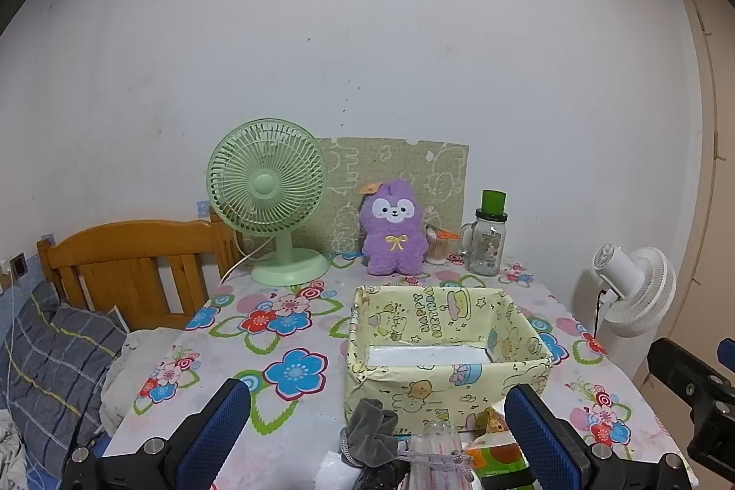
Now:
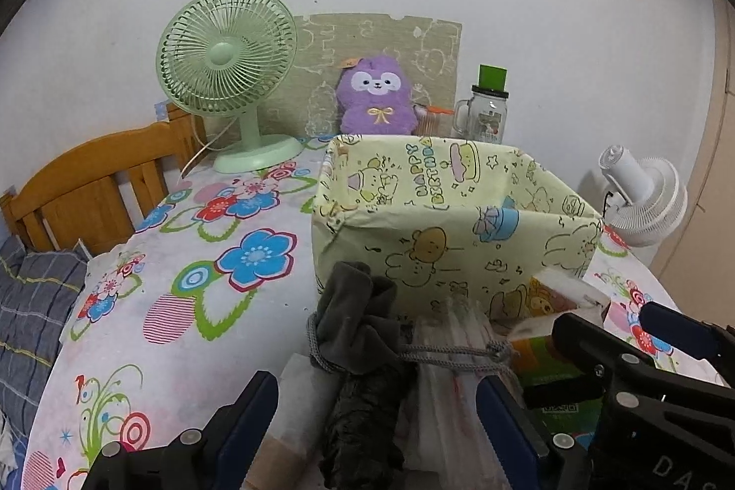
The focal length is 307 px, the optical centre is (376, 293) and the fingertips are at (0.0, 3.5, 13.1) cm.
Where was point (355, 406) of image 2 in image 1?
[369, 485]
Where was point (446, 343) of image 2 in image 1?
[427, 450]
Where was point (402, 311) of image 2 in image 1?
[403, 426]
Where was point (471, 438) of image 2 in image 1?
out of view
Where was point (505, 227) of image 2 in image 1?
[471, 376]
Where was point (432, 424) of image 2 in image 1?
out of view
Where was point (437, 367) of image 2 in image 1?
[421, 465]
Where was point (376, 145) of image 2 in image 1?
[390, 294]
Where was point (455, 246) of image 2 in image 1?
[437, 390]
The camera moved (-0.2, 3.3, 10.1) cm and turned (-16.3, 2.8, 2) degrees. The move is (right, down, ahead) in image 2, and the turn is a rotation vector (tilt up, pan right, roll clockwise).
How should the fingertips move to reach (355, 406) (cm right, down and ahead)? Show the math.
Match in image 1: (369, 485)
Lens distortion: too large to triangulate
Estimated depth ≈ 12.9 cm
Right of the camera ≈ -0.9 cm
Down from the camera ≈ 5.0 cm
Offset = (right, down, depth) - fingertips = (-0.9, 5.0, 12.9) - (0.0, 3.5, 13.1) = (-0.9, 1.5, -0.2) cm
If I closed now, would that point be between the fingertips? maybe
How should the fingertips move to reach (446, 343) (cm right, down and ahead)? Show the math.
Match in image 1: (427, 450)
Lens distortion: too large to triangulate
Estimated depth ≈ 15.6 cm
Right of the camera ≈ 3.7 cm
Down from the camera ≈ 2.6 cm
Offset = (right, down, depth) - fingertips = (3.7, 2.6, 15.6) - (0.0, 3.5, 13.1) = (3.7, -0.9, 2.5) cm
If I closed now, would that point be between the fingertips? no
